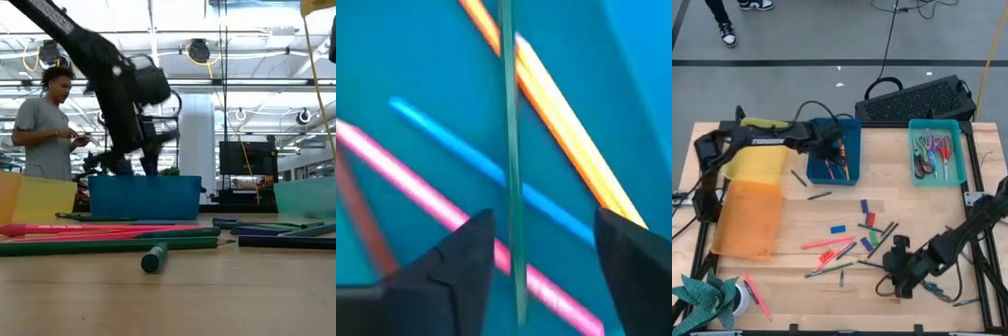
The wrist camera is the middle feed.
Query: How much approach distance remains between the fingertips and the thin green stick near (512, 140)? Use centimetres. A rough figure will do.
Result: Measured along the approach axis, the fingertips are short of the thin green stick near (512, 140) by 4 cm.
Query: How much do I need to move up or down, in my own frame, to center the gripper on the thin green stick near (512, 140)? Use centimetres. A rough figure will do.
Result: In the eye-in-hand camera, the up/down gap between the gripper's aim and the thin green stick near (512, 140) is 2 cm up.
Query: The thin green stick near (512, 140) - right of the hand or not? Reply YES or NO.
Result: NO
